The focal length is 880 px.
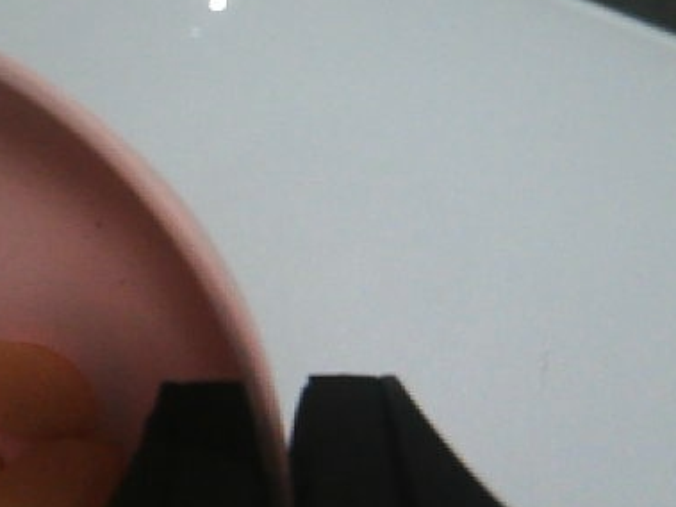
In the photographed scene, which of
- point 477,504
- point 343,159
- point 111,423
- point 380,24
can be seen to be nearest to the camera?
point 477,504

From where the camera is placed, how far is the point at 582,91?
1.868ft

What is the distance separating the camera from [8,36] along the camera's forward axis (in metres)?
0.547

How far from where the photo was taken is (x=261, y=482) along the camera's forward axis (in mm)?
93

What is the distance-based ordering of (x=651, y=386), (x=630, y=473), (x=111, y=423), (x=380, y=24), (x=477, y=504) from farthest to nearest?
(x=380, y=24) > (x=651, y=386) > (x=630, y=473) > (x=111, y=423) > (x=477, y=504)

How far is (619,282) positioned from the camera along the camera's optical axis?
467mm

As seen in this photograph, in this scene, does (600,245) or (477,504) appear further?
(600,245)

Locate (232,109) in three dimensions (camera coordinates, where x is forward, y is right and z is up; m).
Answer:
(0.524, -0.063, 0.087)

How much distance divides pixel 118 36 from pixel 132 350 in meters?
0.453

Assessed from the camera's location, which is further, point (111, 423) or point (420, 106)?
point (420, 106)

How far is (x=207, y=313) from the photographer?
0.135m

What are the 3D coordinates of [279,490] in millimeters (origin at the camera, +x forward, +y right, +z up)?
(94, -6, -25)

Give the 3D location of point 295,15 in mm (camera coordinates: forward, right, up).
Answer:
(594, -29, 163)

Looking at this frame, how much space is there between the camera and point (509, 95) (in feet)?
1.839

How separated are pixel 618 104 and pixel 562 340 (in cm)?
19.7

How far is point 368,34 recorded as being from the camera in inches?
23.11

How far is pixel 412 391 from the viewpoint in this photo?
40.7 centimetres

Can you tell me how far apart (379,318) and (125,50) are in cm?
25.4

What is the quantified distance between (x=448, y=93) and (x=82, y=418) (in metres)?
0.437

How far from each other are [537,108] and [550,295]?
0.149 m

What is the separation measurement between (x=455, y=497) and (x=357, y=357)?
32.9 centimetres

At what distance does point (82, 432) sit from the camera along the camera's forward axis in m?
0.153

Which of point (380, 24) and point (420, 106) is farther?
point (380, 24)
